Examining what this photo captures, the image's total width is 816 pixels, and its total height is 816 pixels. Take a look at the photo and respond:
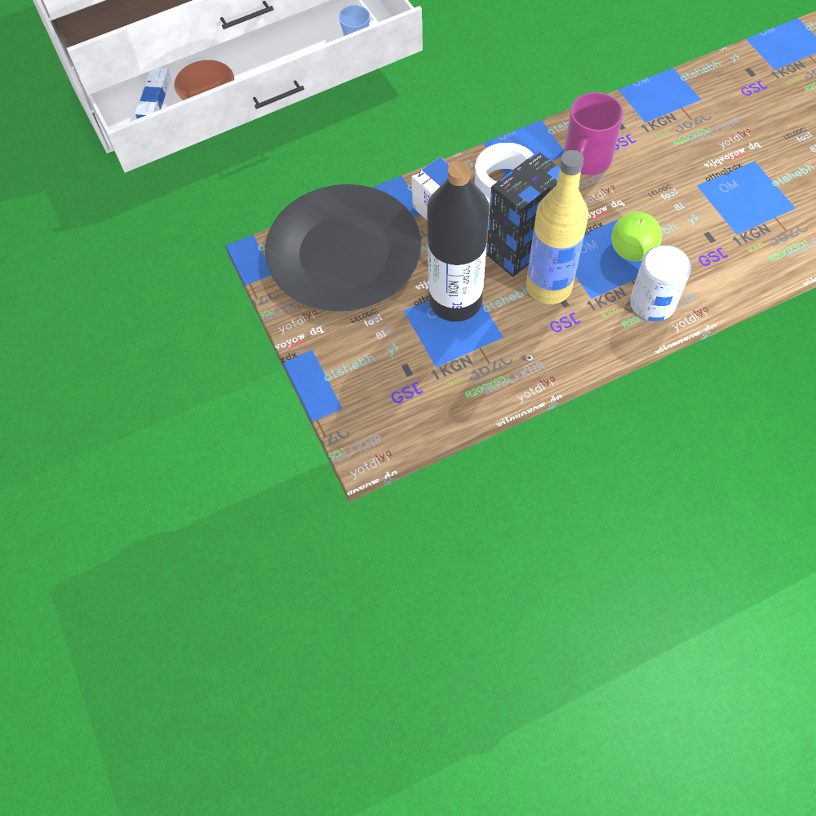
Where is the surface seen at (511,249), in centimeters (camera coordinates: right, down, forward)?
(16.5, -25.4, 148.1)

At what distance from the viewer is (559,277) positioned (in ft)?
4.733

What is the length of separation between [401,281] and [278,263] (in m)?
0.209

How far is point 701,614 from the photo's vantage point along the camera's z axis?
1.953 meters

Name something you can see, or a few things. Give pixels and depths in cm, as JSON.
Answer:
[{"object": "can", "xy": [660, 282], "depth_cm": 139.6}, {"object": "mug", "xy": [592, 140], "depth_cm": 155.6}]

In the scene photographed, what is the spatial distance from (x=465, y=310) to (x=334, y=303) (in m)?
0.214

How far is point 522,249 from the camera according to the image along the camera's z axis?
1.486 metres

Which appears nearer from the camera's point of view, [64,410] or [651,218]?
[651,218]

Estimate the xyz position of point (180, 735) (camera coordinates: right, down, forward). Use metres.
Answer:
(-0.460, 0.663, 1.874)

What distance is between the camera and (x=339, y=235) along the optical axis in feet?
5.191

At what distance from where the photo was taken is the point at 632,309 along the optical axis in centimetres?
150.1

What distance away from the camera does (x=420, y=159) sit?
8.344 ft

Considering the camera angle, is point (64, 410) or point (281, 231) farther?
point (64, 410)

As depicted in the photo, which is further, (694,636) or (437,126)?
(437,126)

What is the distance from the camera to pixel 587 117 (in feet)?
5.318

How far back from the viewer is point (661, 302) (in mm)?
1436

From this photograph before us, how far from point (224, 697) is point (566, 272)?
1122 mm

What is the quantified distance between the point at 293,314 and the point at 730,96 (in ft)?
2.975
